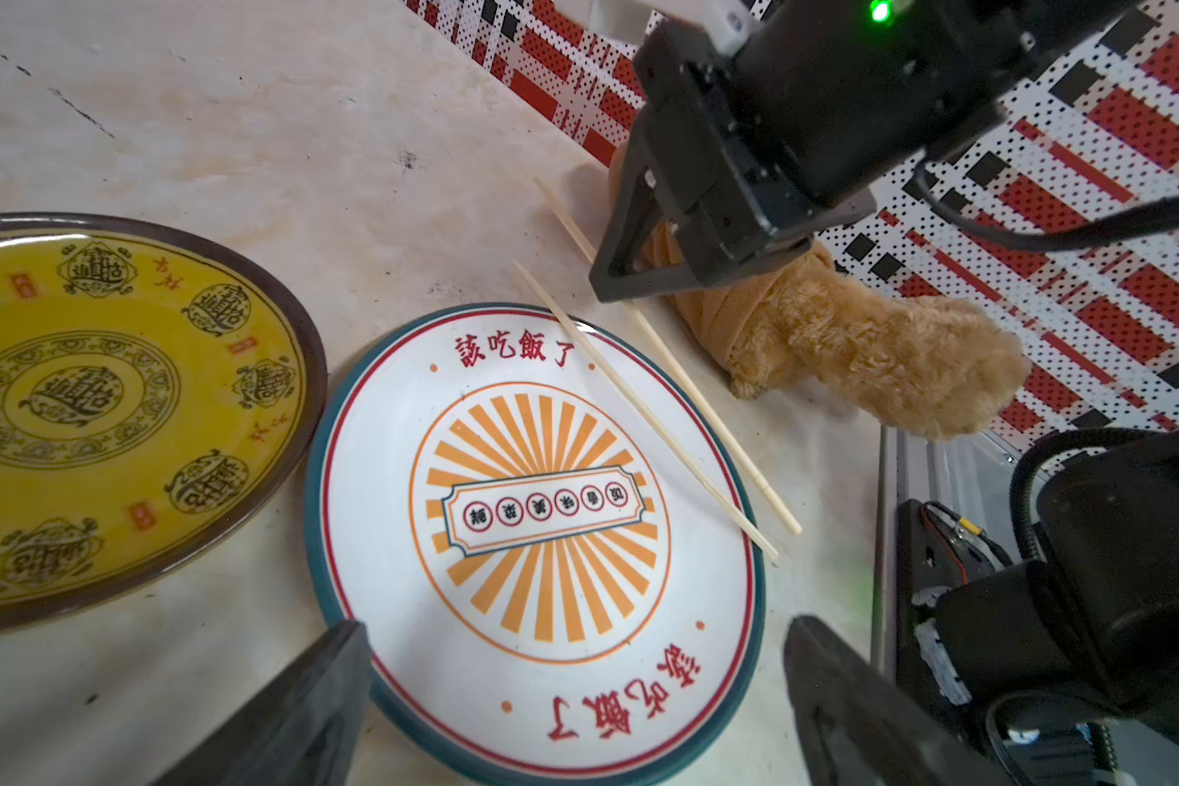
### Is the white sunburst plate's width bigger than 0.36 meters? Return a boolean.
false

